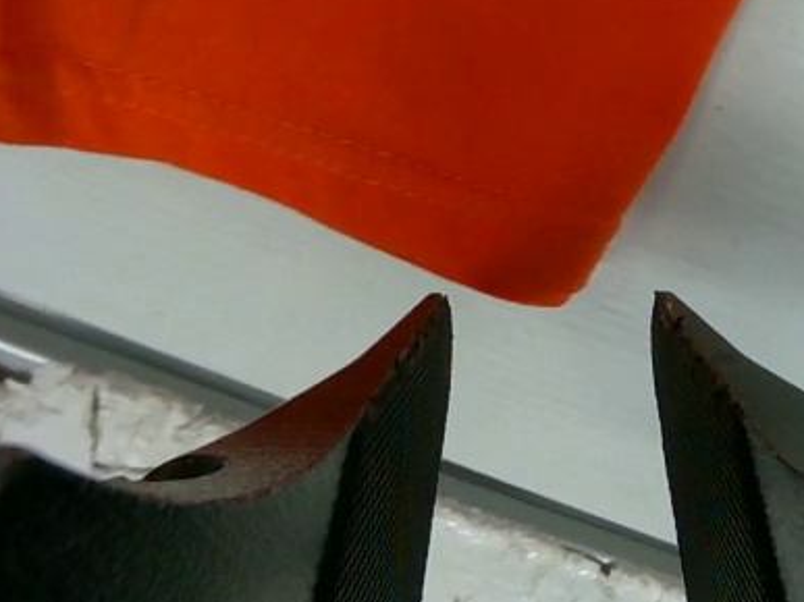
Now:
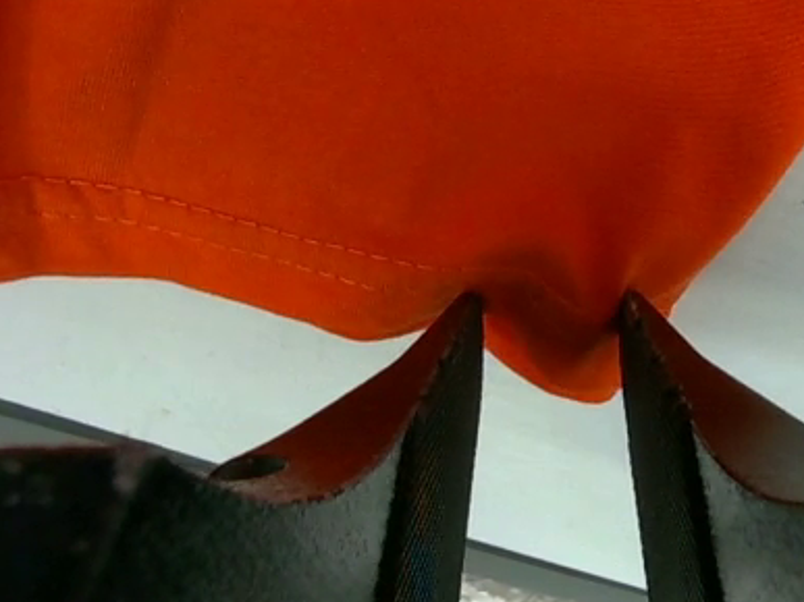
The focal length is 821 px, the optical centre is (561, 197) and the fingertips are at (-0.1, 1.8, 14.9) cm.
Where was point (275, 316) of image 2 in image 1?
[256, 201]
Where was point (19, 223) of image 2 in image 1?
[39, 93]
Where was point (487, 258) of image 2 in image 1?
[438, 151]
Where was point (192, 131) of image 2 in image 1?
[179, 22]
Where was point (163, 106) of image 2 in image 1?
out of view
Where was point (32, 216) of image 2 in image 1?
[51, 91]
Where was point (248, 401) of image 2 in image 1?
[235, 303]
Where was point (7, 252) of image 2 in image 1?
[27, 117]
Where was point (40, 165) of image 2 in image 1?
[58, 44]
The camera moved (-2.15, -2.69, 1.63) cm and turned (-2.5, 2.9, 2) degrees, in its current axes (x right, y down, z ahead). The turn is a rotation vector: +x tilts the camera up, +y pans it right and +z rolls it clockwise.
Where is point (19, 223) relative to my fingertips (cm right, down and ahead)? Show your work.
In image 1: (39, 93)
Lens distortion: small
With the camera's turn undone = (39, 93) rotated by (2.5, -2.9, -2) degrees = (-29, 72)
Disparity in y = 72 − 223 = -151 px
Pixels from centre = 72 − 197 = -125 px
Depth = (focal length × move down − pixels from centre × move ahead) ÷ disparity = (821 × (-2.69) − (-125) × 1.63) ÷ (-151) = (-2208.49 − (-203.75)) ÷ (-151) = -2004.74 ÷ (-151) = 13.3 cm
Right of the camera = (x − centre x) × depth ÷ focal length = (19 − 561) × 13.3 ÷ 821 = -8.8 cm
Down from the camera = (y − centre y) × depth ÷ focal length = (223 − 197) × 13.3 ÷ 821 = 0.4 cm
From the fingertips = (right, down, depth) − fingertips = (-8.8, 0.4, 13.3) − (-0.1, 1.8, 14.9) = (-8.7, -1.4, -1.6) cm
Is that point where the fingertips would close? no
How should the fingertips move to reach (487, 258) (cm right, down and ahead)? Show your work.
In image 1: (438, 151)
Lens distortion: small
With the camera's turn undone = (438, 151) rotated by (2.5, -2.9, -2) degrees = (392, 119)
Disparity in y = 119 − 258 = -139 px
Pixels from centre = 119 − 197 = -78 px
Depth = (focal length × move down − pixels from centre × move ahead) ÷ disparity = (821 × (-2.69) − (-78) × 1.63) ÷ (-139) = (-2208.49 − (-127.14)) ÷ (-139) = -2081.35 ÷ (-139) = 15.0 cm
Right of the camera = (x − centre x) × depth ÷ focal length = (487 − 561) × 15.0 ÷ 821 = -1.4 cm
Down from the camera = (y − centre y) × depth ÷ focal length = (258 − 197) × 15.0 ÷ 821 = 1.1 cm
From the fingertips = (right, down, depth) − fingertips = (-1.4, 1.1, 15.0) − (-0.1, 1.8, 14.9) = (-1.3, -0.7, 0.1) cm
Is that point where the fingertips would close? maybe
